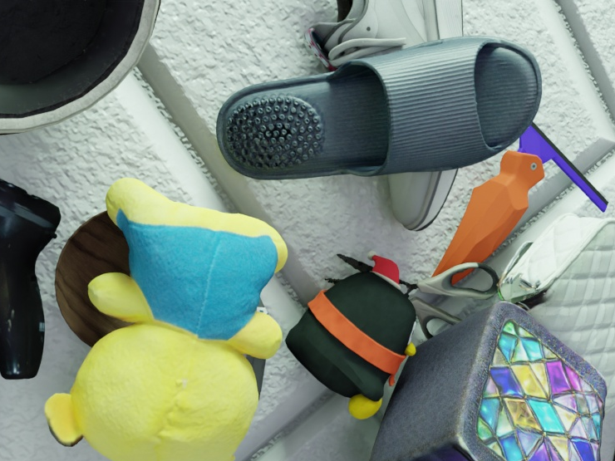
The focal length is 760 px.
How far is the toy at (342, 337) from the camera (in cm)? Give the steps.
Edge pixels: (396, 264), (320, 382)
Physical span parallel to the image plane ≈ 12.0 cm
Span in pixels = √((396 − 320)² + (382 − 264)²) = 140 px
Depth = focal length × physical span / span in pixels = 760 × 12.0 / 140 = 65.1 cm
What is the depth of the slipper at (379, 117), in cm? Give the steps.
Edge pixels: (218, 148), (541, 84)
Physical span parallel to the image plane ≈ 25.3 cm
Span in pixels = √((541 − 218)² + (148 − 84)²) = 329 px
Depth = focal length × physical span / span in pixels = 760 × 25.3 / 329 = 58.4 cm
